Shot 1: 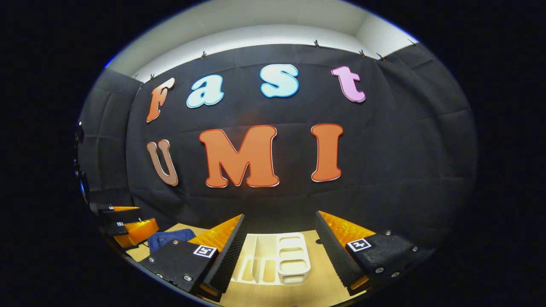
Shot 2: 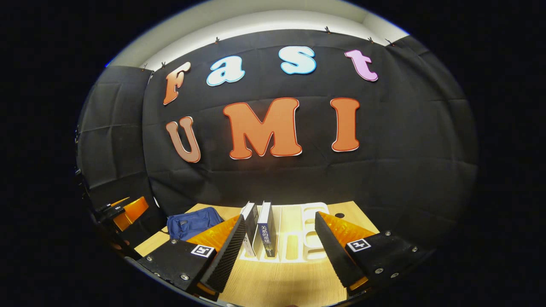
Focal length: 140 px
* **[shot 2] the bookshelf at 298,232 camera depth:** 0.510 m
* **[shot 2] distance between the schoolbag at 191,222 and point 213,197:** 0.281 m
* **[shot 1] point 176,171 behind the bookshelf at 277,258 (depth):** 0.281 m
